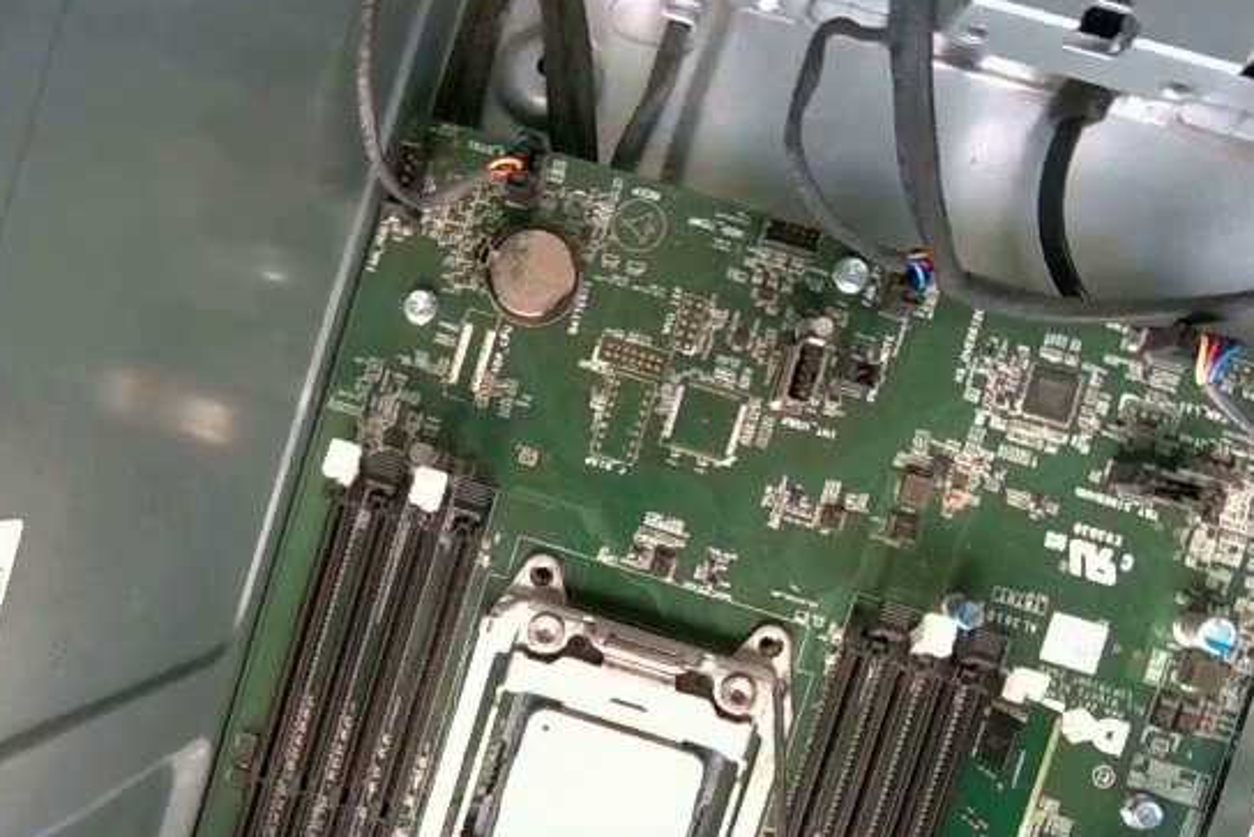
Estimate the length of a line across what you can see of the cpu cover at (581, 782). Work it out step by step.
Actual span ≈ 8.1 cm
Edges: (442, 745), (773, 835)
Span in pixels = √((773 − 442)² + (835 − 745)²) = 343 px
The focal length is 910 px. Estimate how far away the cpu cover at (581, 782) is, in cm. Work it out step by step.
Depth = focal length × actual span ÷ span in pixels = 910 × 8.1 ÷ 343 = 21.5 cm
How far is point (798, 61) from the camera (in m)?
0.225
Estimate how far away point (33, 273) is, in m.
0.106
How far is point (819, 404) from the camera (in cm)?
21.2
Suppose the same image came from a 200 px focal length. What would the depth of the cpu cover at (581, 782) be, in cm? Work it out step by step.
Depth = focal length × actual span ÷ span in pixels = 200 × 8.1 ÷ 343 = 4.7 cm
